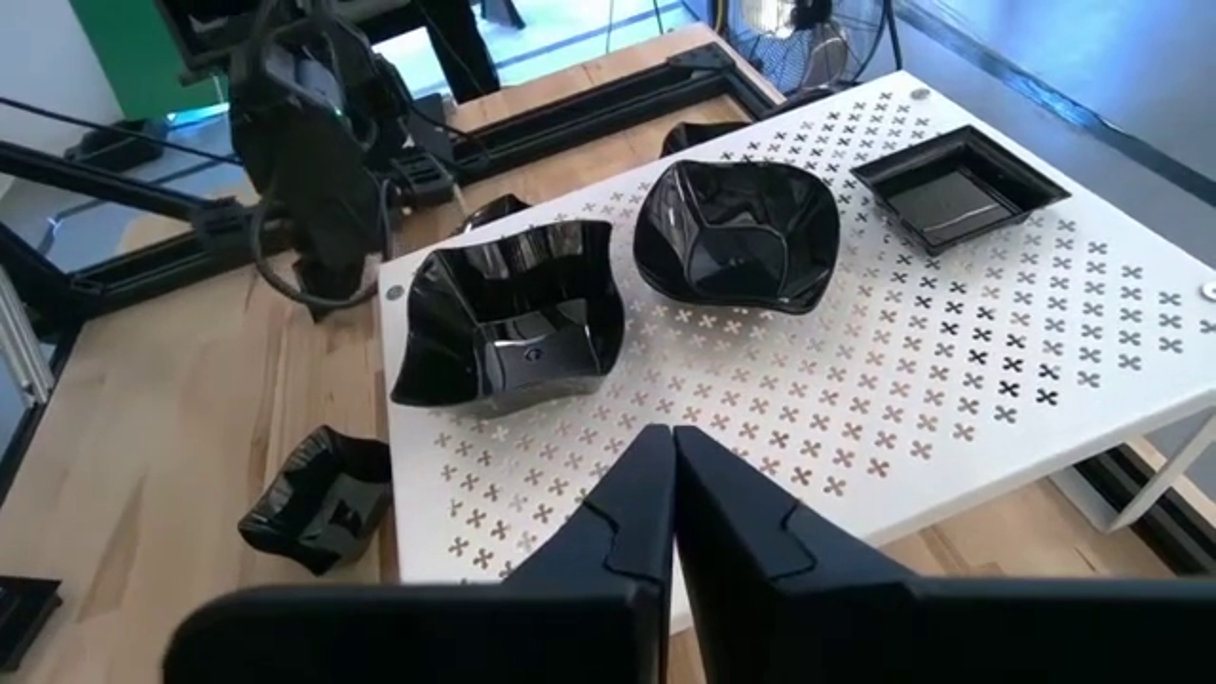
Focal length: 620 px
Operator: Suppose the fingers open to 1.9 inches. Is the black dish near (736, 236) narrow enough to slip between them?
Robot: no
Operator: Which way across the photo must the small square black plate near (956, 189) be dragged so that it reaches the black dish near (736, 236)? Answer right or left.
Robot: left
